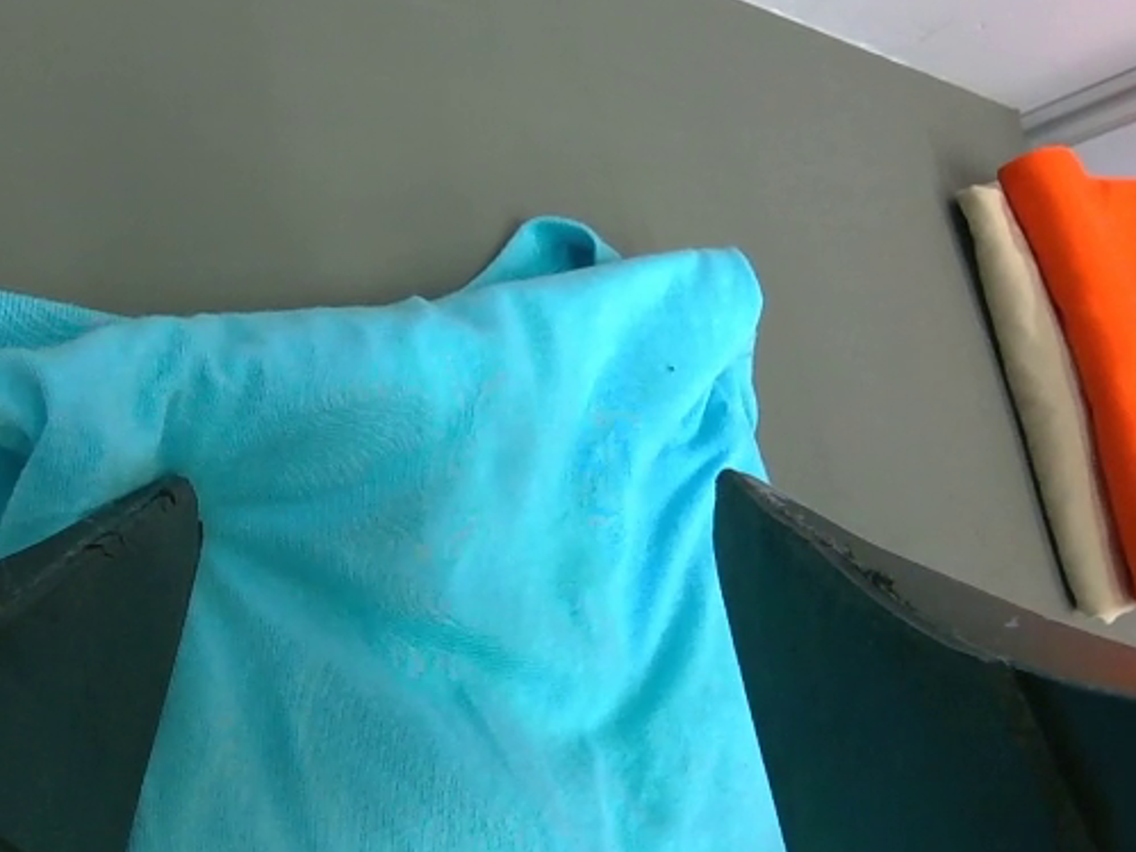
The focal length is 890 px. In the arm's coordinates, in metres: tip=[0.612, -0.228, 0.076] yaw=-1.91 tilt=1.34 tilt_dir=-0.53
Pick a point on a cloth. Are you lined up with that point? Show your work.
Cloth: at (1041, 379)
Going straight down, the gripper lands at: (355, 528)
Gap right in the image ≈ 0.420 m
Gap up in the image ≈ 0.144 m
Image right, in the arm's axes = (cos(yaw), sin(yaw)) = (cos(-1.91), sin(-1.91)) = (-0.333, -0.943)
Image up, in the arm's axes = (-sin(yaw), cos(yaw)) = (0.943, -0.333)
Move = gap right · image right + gap up · image up = 0.420 · (-0.333, -0.943) + 0.144 · (0.943, -0.333) = (-0.004, -0.444) m
Goal = tip + move = (0.612, -0.228) + (-0.004, -0.444) = (0.608, -0.672) m
Length of the move = √((-0.004)² + (-0.444)²) = 0.444 m
Lined up (within 0.02 m)? 0.444 ≥ 0.02, so no
